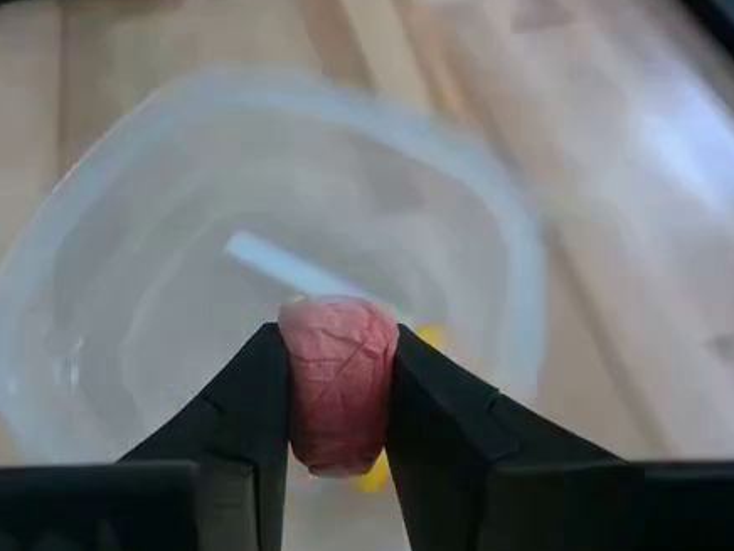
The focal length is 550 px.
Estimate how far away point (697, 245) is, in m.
0.234
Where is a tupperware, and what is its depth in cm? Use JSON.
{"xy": [93, 290], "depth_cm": 22.9}
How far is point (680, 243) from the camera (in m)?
0.234
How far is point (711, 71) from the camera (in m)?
0.282
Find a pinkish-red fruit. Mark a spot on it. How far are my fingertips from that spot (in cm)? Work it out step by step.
Where the fingertips would meet: at (347, 347), depth: about 10.9 cm
Pinkish-red fruit: at (339, 379), depth: about 8.8 cm
Forward = object depth - fingertip depth = 8.8 - 10.9 = -2.1 cm
Right of the fingertips: about -0.3 cm
Down from the fingertips: about 0.2 cm
Straight-line distance = sqrt(forward^2 + right^2 + down^2) = sqrt((-2.1)^2 + (-0.3)^2 + 0.2^2) = 2.1 cm
